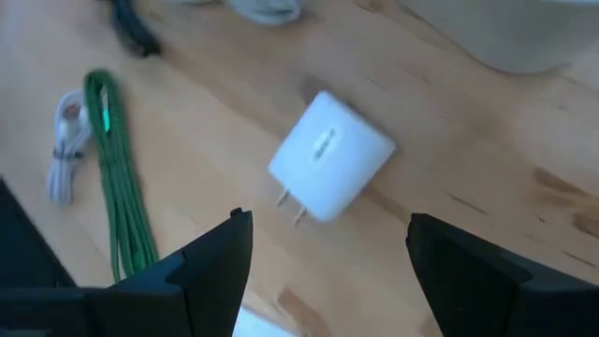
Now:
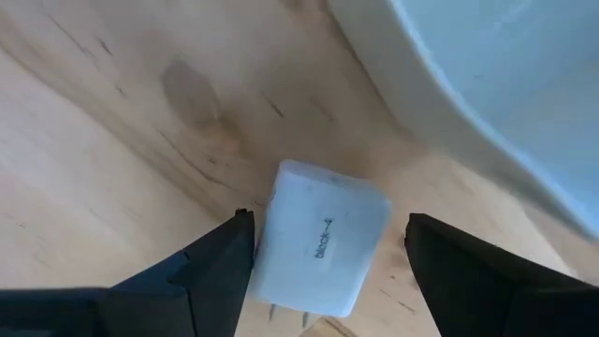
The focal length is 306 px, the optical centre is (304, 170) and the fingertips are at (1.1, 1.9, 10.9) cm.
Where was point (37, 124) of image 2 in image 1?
[250, 138]
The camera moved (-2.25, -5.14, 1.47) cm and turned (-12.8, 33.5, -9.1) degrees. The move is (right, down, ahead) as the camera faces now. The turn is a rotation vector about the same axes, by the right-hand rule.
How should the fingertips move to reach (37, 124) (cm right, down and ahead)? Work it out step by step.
Match in image 1: (250, 138)
Lens distortion: small
With the camera's turn undone = (250, 138) rotated by (12.8, -33.5, 9.1) degrees = (17, 8)
Shift in y = 8 - 124 = -116 px
Pixels from centre = 8 - 170 = -162 px
Depth = (focal length × move down - pixels from centre × move ahead) / shift = (306 × (-5.14) - (-162) × 1.47) / (-116) = (-1572.84 - (-238.14)) / (-116) = -1334.7 / (-116) = 11.5 cm
Right of the camera ≈ -10.2 cm
Down from the camera ≈ -1.8 cm
From the fingertips = (right, down, depth) - fingertips = (-10.2, -1.8, 11.5) - (1.1, 1.9, 10.9) = (-11.3, -3.7, 0.6) cm
Between the fingers? no
